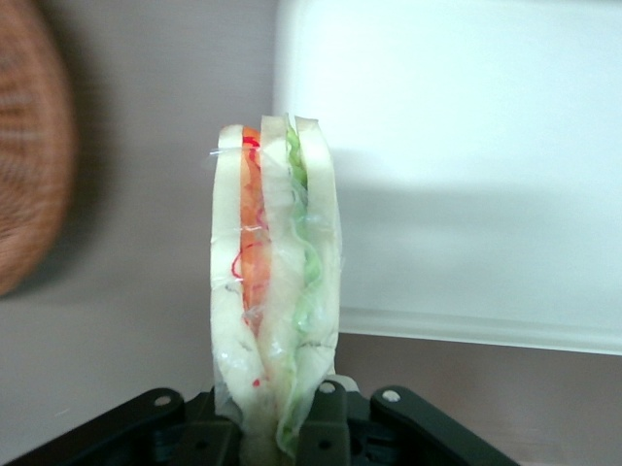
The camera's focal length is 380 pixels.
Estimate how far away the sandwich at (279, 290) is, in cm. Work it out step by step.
Actual size ≈ 3.8 cm
Edge pixels: (211, 290), (339, 290)
Size in pixels = 339 - 211 = 128 px
Distance = focal length × actual size / size in pixels = 380 × 3.8 / 128 = 11.3 cm
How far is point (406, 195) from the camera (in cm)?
29.4
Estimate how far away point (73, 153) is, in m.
0.245
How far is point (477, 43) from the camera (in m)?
0.262
